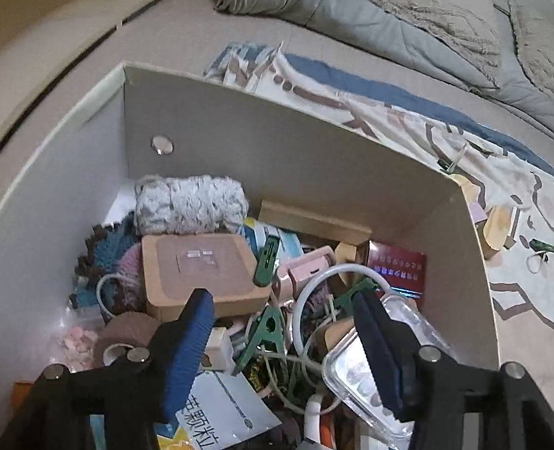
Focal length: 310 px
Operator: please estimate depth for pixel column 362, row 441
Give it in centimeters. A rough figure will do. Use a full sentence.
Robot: The estimated depth of pixel column 362, row 441 from the camera is 14 centimeters.
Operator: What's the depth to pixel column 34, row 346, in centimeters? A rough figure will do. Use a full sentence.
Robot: From the viewpoint of this photo, pixel column 34, row 346 is 13 centimeters away.
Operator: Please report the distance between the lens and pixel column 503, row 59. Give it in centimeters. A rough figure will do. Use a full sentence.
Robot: Along the camera's viewing axis, pixel column 503, row 59 is 59 centimeters out.
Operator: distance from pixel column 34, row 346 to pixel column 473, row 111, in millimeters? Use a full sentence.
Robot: The distance of pixel column 34, row 346 from pixel column 473, row 111 is about 806 millimeters.
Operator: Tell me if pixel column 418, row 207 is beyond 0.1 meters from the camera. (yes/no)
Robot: Yes.
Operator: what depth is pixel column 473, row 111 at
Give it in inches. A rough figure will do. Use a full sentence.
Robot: The z-distance from the camera to pixel column 473, row 111 is 22 inches.
